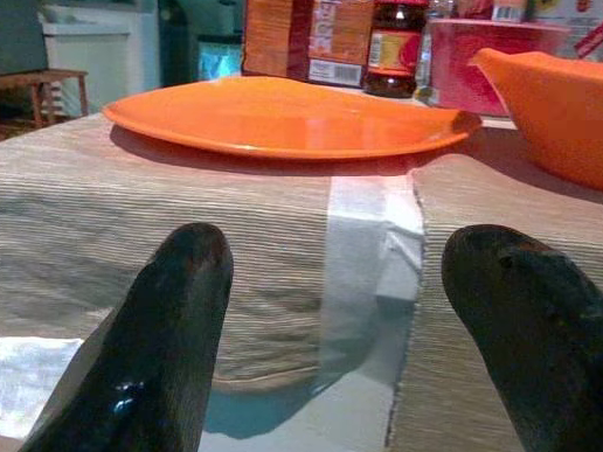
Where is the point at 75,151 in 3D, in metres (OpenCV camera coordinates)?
(-0.116, -0.038, 0.244)

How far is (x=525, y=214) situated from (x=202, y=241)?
16.3cm

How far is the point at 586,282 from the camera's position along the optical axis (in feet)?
0.232

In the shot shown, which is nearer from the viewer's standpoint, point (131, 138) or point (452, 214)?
point (452, 214)

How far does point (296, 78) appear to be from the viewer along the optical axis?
0.610 m

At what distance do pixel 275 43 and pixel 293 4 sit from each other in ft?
0.174

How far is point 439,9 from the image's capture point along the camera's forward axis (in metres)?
0.545

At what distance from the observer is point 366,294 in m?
0.204

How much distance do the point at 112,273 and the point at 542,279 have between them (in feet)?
0.622

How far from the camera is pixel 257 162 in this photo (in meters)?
0.248

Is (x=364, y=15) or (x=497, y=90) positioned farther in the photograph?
(x=364, y=15)

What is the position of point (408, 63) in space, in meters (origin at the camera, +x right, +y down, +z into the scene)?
(0.120, -0.183, 0.531)

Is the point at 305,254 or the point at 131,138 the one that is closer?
the point at 305,254

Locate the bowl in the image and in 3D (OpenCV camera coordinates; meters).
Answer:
(587, 116), at (0.126, -0.049, 0.208)

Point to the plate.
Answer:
(288, 116)

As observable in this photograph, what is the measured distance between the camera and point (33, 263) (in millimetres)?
223

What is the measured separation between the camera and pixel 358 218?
0.634ft

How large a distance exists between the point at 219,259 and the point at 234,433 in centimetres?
22.9

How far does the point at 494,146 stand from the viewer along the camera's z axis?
0.304m
